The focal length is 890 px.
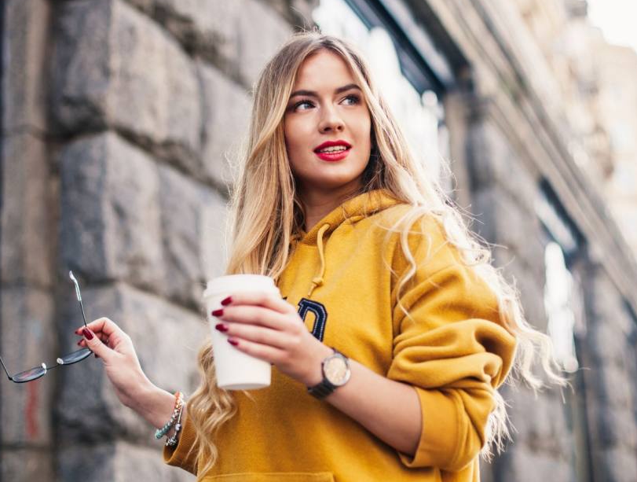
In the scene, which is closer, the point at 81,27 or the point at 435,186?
the point at 435,186

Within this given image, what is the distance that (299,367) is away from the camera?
1.25m

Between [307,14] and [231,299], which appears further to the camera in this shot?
[307,14]

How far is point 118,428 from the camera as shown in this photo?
96.9 inches

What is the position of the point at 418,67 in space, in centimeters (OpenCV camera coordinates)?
(71, -123, 632)

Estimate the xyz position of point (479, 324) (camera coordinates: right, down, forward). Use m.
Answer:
(0.26, 0.13, 1.42)

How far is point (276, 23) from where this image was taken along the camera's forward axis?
11.9ft

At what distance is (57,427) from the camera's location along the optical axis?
2.53 metres

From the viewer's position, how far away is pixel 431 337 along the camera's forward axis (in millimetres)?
1387

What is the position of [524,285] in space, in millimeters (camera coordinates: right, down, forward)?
(1568, 335, 6785)

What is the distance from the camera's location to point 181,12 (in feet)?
9.83

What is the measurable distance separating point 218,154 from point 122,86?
51cm

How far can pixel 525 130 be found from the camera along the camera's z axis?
7.80 metres

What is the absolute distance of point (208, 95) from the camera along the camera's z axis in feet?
10.2

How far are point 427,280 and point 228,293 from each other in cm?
36

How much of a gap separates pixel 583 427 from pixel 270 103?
892 cm

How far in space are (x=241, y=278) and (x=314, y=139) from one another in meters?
0.52

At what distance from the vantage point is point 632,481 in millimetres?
10179

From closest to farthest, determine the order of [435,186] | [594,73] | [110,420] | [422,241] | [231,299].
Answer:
[231,299] → [422,241] → [435,186] → [110,420] → [594,73]

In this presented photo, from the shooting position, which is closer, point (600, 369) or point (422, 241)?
point (422, 241)

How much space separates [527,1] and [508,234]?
531 centimetres

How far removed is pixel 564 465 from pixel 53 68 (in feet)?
18.1

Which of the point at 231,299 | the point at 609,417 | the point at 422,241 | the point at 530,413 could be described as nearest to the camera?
the point at 231,299
